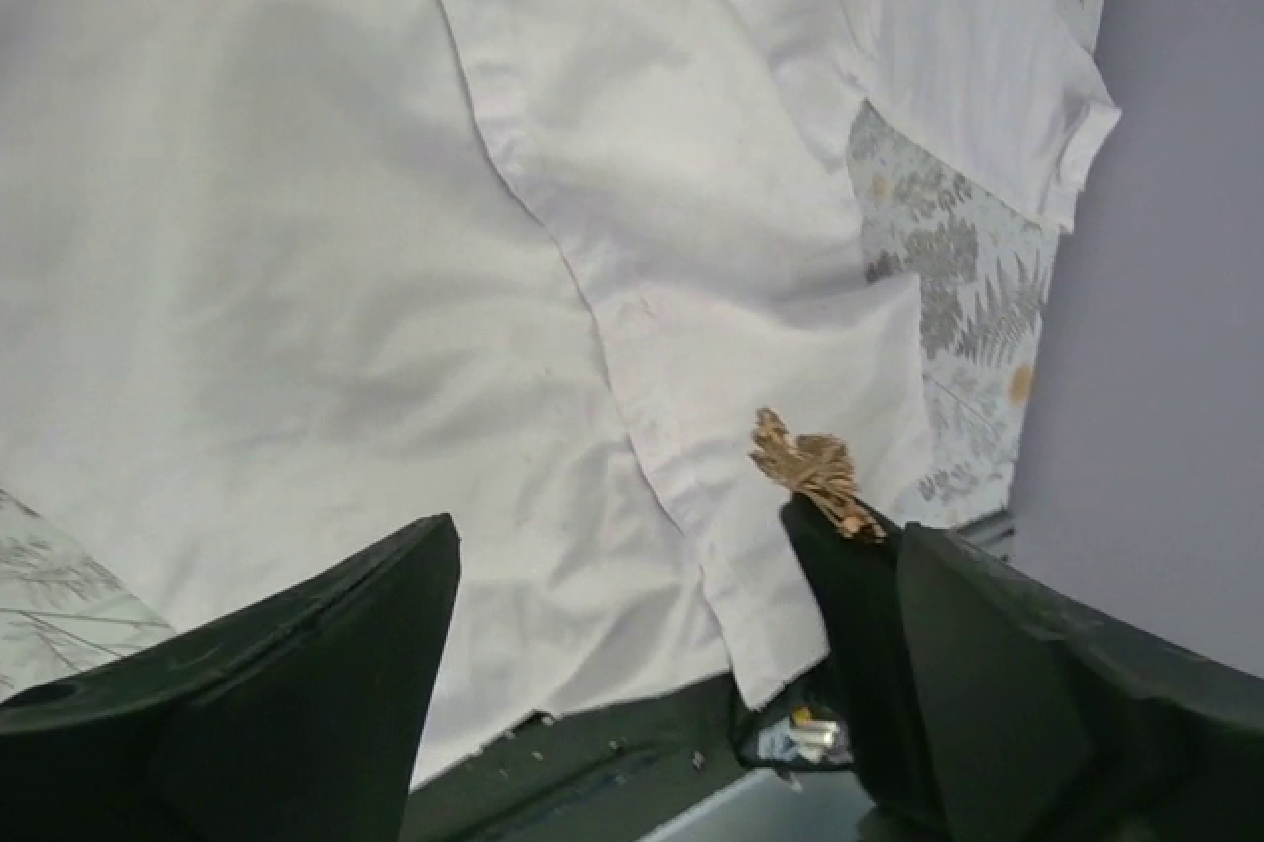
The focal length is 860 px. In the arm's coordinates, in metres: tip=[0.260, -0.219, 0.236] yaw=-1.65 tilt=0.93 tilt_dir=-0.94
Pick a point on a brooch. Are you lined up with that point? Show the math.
Brooch: pixel (813, 472)
Spot straight below the gripper: (238, 347)
Gap right in the image ≈ 0.059 m
Gap up in the image ≈ -0.006 m
Image right, in the arm's axes = (cos(yaw), sin(yaw)) = (cos(-1.65), sin(-1.65)) = (-0.079, -0.997)
Image up, in the arm's axes = (-sin(yaw), cos(yaw)) = (0.997, -0.079)
Move = gap right * image right + gap up * image up = 0.059 * (-0.079, -0.997) + (-0.006) * (0.997, -0.079) = (-0.011, -0.058) m
Goal = tip + move = (0.260, -0.219) + (-0.011, -0.058) = (0.249, -0.277) m
Length of the move = sqrt((-0.011)^2 + (-0.058)^2) = 0.059 m
Lined up (within 0.02 m)? 0.059 >= 0.02, so no
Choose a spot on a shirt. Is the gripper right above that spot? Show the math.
Shirt: pixel (244, 250)
Spot straight below the gripper: (238, 347)
Gap right in the image ≈ 0.007 m
Gap up in the image ≈ 0.033 m
Image right, in the arm's axes = (cos(yaw), sin(yaw)) = (cos(-1.65), sin(-1.65)) = (-0.079, -0.997)
Image up, in the arm's axes = (-sin(yaw), cos(yaw)) = (0.997, -0.079)
Move = gap right * image right + gap up * image up = 0.007 * (-0.079, -0.997) + 0.033 * (0.997, -0.079) = (0.032, -0.010) m
Goal = tip + move = (0.260, -0.219) + (0.032, -0.010) = (0.292, -0.229) m
Length of the move = sqrt(0.032^2 + (-0.010)^2) = 0.034 m
Lined up (within 0.02 m)? 0.034 >= 0.02, so no
